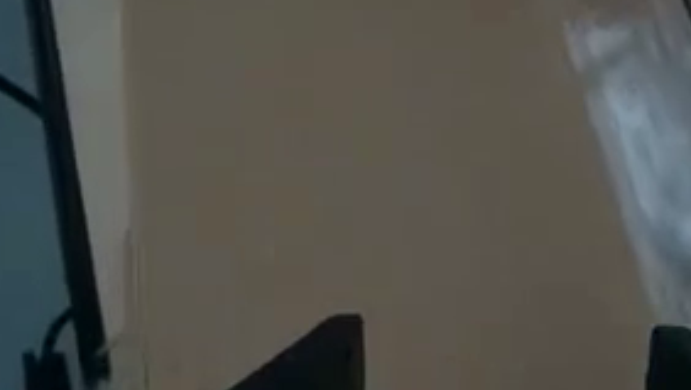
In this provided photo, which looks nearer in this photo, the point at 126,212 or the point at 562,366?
the point at 562,366

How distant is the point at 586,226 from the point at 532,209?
2.6 centimetres

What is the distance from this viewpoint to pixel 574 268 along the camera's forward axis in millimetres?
338

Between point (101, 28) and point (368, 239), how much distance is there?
9.91 inches

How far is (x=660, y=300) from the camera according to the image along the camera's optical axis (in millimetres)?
317

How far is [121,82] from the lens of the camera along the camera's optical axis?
0.510 meters

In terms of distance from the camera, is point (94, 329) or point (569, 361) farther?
point (94, 329)

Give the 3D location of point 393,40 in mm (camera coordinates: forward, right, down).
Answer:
(420, 26, -80)

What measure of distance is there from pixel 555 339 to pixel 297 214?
0.151 m

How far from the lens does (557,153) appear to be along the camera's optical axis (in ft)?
1.178

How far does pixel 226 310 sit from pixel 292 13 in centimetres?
16.8

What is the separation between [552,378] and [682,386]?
0.814ft

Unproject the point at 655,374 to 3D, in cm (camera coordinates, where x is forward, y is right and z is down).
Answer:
(10.1, 4.1, 2.4)

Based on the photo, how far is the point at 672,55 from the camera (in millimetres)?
345

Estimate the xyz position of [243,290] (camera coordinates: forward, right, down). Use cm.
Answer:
(42.1, -5.1, 5.0)

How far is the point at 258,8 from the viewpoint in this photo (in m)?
0.471

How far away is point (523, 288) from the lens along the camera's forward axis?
34.6 cm

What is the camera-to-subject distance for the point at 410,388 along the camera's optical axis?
1.172 feet

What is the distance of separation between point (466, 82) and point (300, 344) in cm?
31.0

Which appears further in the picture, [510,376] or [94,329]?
[94,329]

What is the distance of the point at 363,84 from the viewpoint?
1.380ft
